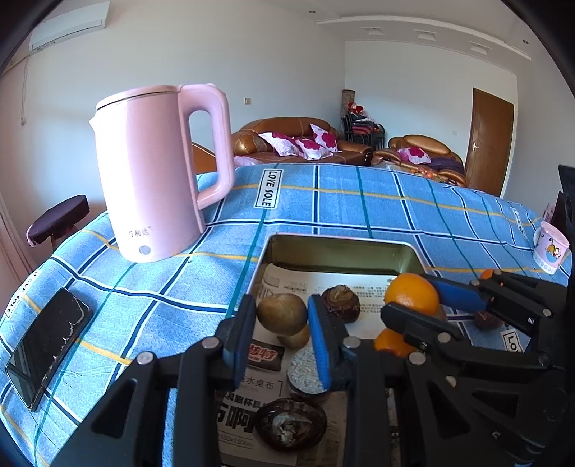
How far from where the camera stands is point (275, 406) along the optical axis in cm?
9.9

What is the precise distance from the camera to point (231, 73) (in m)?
1.90

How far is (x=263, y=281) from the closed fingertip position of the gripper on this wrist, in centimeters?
7.8

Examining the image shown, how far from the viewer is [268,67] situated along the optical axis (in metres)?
2.19

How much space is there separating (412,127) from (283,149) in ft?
9.21

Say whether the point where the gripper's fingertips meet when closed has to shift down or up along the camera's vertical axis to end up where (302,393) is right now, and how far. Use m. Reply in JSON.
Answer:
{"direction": "down", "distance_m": 0.050}

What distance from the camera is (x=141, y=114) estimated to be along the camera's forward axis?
0.17m

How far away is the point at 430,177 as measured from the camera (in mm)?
1576

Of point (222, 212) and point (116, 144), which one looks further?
point (222, 212)

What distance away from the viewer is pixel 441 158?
2510 mm

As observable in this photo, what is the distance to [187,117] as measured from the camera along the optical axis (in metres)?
0.22

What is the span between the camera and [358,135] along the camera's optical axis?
10.946 feet

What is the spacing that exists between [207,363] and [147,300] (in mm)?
162

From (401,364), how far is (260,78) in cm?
305.6

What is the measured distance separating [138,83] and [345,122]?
3.38 meters

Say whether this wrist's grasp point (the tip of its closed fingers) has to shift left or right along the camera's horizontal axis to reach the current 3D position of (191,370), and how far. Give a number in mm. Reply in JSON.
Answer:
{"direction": "left", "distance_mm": 30}

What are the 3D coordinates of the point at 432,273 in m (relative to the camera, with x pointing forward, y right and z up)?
(0.219, 0.184, -0.034)

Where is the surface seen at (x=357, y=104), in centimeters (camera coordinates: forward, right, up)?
(351.3, 151.1, 280.3)

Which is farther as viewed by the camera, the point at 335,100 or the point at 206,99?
the point at 335,100

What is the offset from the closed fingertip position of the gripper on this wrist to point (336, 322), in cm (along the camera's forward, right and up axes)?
(-3.8, 2.5, 0.0)

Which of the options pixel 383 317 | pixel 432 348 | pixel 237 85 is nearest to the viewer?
pixel 432 348

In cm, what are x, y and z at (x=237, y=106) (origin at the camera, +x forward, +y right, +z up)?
(218.1, -51.2, 163.4)

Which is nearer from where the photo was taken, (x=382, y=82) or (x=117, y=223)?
(x=117, y=223)

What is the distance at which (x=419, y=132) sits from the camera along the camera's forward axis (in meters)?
3.00

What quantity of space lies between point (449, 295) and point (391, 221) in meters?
0.21

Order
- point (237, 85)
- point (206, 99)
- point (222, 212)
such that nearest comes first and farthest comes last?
point (206, 99)
point (222, 212)
point (237, 85)

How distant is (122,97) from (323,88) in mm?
3992
